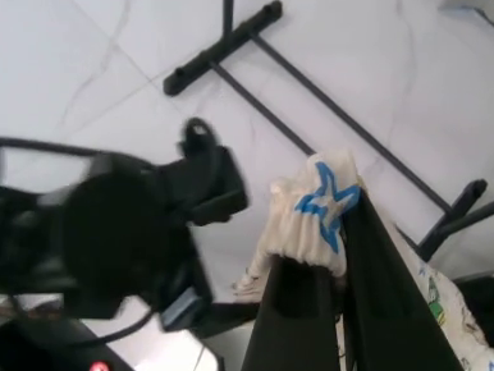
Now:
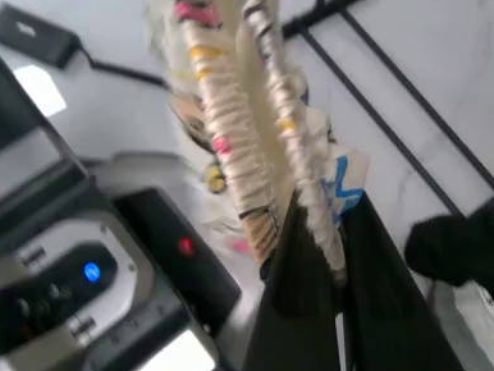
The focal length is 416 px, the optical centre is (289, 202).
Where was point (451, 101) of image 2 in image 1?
[384, 121]
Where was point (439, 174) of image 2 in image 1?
[384, 203]
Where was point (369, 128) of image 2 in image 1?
[303, 164]
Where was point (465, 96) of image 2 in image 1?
[398, 113]
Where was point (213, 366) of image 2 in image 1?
out of view
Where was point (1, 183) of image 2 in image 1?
out of view
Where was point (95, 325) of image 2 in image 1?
out of view
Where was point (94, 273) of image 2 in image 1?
out of view
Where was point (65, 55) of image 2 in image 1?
out of view
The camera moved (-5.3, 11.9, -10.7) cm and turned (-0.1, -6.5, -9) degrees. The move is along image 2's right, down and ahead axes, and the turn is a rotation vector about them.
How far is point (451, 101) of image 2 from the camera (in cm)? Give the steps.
Match in image 1: (384, 121)
Lens distortion: small
With the camera's turn undone = (384, 121) rotated by (0.1, 6.5, 9) degrees = (447, 138)
Parallax in y = 138 − 101 = 37 px
Pixels from centre = 138 − 202 = -64 px
Depth = (focal length × move down − pixels from centre × move ahead) / parallax = (416 × 11.9 − (-64) × (-10.7)) / 37 = (4950.4 − 684.8) / 37 = 4265.6 / 37 = 115.3 cm
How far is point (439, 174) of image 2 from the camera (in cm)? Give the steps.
Match in image 1: (384, 203)
Lens distortion: small
With the camera's turn undone = (384, 203) rotated by (0.1, 6.5, 9) degrees = (434, 221)
Parallax in y = 221 − 174 = 47 px
Pixels from centre = 221 − 202 = 19 px
Depth = (focal length × move down − pixels from centre × move ahead) / parallax = (416 × 11.9 − 19 × (-10.7)) / 47 = (4950.4 − (-203.3)) / 47 = 5153.7 / 47 = 109.7 cm
